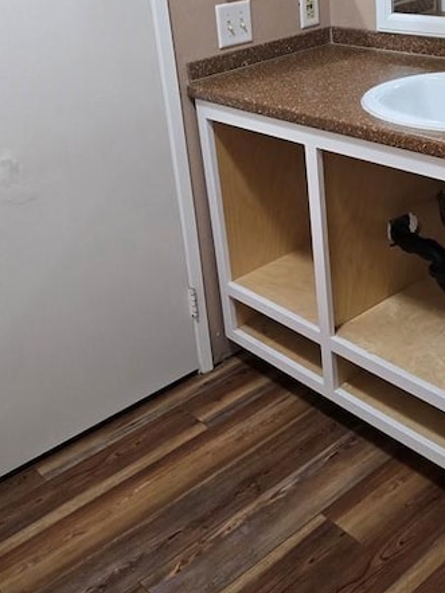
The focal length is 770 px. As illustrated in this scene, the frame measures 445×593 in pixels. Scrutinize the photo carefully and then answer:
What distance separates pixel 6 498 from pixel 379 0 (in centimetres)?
167

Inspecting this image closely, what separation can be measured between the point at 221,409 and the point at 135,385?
256mm

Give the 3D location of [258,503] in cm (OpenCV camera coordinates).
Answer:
(9, 49, 195)

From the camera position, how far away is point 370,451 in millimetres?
2047

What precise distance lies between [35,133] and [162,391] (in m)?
0.89

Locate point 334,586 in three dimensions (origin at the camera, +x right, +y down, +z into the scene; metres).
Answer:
(0.24, 0.61, 1.71)

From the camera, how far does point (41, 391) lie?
6.84 feet

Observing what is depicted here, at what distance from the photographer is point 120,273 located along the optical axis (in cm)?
212

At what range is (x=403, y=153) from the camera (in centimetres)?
153

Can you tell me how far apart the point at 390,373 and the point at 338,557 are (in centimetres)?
42

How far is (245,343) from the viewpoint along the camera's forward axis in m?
2.35

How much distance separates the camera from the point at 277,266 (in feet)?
7.66

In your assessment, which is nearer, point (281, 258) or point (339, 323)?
point (339, 323)

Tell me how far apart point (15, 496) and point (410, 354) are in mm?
1063

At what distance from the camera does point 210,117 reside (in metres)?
2.04

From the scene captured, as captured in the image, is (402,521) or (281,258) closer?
(402,521)

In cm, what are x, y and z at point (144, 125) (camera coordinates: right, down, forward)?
(-21, -45, 201)

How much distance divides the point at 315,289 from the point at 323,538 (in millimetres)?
643

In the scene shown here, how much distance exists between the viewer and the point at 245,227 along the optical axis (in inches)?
89.1

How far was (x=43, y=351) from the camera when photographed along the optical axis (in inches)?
80.5
